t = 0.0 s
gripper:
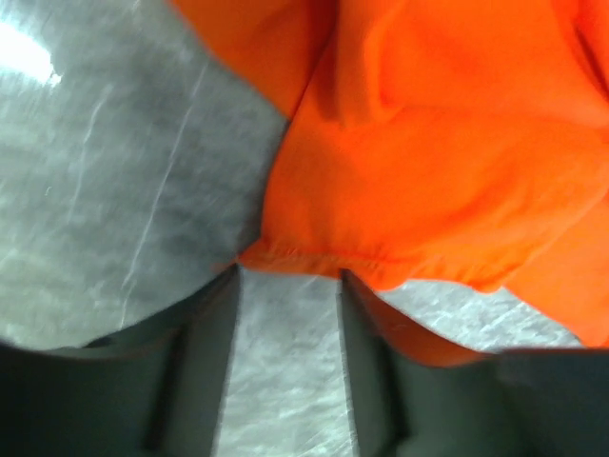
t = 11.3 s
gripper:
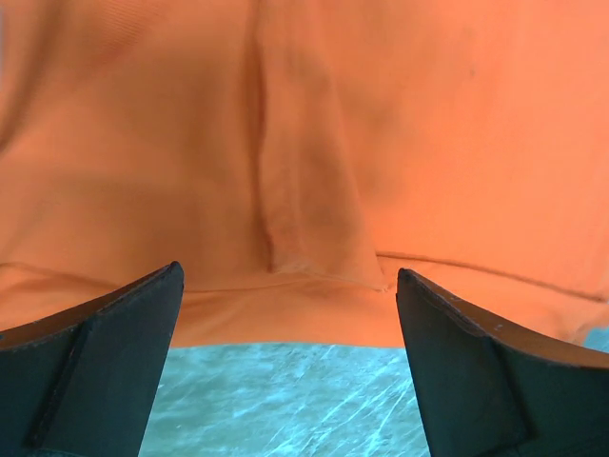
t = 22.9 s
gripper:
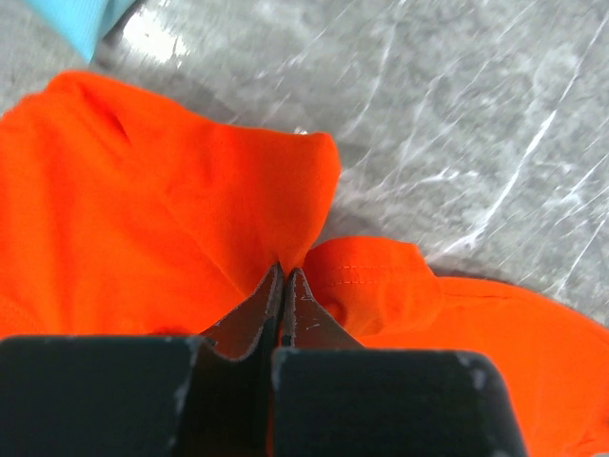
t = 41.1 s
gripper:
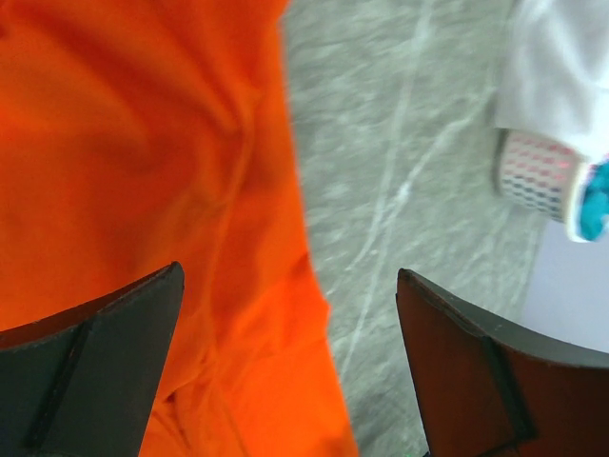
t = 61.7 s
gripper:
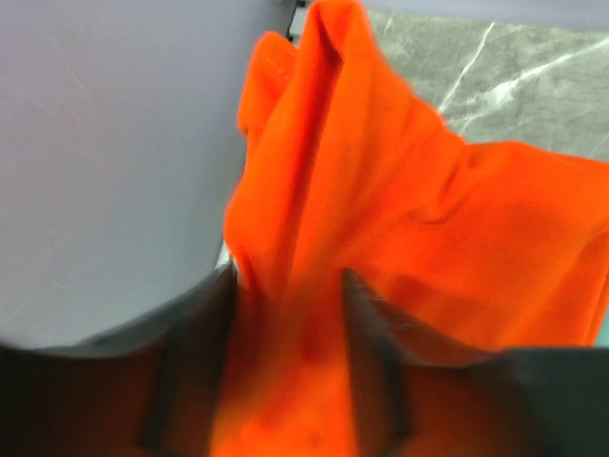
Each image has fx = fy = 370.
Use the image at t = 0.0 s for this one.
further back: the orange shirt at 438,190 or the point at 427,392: the orange shirt at 438,190
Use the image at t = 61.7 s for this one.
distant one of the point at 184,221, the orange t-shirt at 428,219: the point at 184,221
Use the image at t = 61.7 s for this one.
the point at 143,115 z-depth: 23.3 cm
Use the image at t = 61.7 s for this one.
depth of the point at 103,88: 20.5 cm
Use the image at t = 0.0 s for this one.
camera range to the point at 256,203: 13.6 cm
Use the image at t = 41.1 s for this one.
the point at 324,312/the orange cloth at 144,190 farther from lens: the point at 324,312
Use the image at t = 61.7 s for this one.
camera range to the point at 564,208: 16.6 cm
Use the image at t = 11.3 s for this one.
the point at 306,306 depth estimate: 23.9 cm
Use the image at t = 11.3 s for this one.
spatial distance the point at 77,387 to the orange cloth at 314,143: 14.1 cm
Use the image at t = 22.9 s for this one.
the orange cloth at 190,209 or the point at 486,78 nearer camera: the orange cloth at 190,209
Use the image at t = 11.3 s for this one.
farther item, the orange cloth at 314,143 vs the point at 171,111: the orange cloth at 314,143
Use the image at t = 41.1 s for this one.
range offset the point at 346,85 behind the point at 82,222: 7.7 cm
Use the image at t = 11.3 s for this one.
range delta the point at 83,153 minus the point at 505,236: -14.4 cm
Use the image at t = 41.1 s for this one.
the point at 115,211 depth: 16.4 cm
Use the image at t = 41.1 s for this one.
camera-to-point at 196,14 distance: 15.6 cm
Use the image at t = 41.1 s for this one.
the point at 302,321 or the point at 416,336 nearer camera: the point at 416,336
